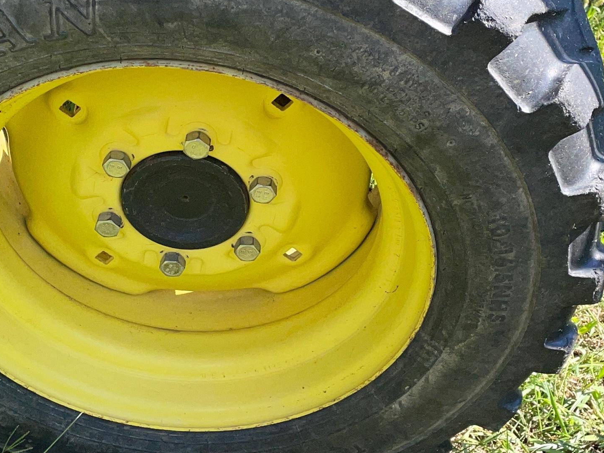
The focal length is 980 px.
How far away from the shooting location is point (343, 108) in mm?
1561

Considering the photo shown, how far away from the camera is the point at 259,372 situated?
81.0 inches

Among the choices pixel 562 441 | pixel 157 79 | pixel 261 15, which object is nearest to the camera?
pixel 261 15

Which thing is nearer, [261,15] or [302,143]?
[261,15]

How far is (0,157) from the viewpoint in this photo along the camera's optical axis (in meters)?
2.11

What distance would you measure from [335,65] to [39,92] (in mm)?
519

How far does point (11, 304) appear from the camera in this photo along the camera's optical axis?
6.56 feet

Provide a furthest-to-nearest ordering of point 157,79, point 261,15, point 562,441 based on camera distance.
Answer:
point 562,441
point 157,79
point 261,15

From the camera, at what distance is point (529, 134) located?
156cm

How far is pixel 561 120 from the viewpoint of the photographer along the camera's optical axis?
5.10 ft

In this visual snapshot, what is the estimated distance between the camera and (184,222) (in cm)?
196

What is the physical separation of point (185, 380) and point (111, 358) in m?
0.17

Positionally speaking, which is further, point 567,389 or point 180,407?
point 567,389

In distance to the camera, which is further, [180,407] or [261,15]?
[180,407]

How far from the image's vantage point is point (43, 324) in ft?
6.65

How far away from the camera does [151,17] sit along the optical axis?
1.45 metres

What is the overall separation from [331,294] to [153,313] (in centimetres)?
39

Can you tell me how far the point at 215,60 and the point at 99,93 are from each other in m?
0.38

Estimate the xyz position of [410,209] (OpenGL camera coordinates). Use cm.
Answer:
(19, 3, -176)

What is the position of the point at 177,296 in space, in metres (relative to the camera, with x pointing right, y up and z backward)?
(-0.28, -0.15, -2.18)

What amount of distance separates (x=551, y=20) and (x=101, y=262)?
1.04 m

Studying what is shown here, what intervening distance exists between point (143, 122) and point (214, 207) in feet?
0.75

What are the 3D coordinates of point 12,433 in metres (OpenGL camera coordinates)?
(-0.59, -0.42, -1.99)
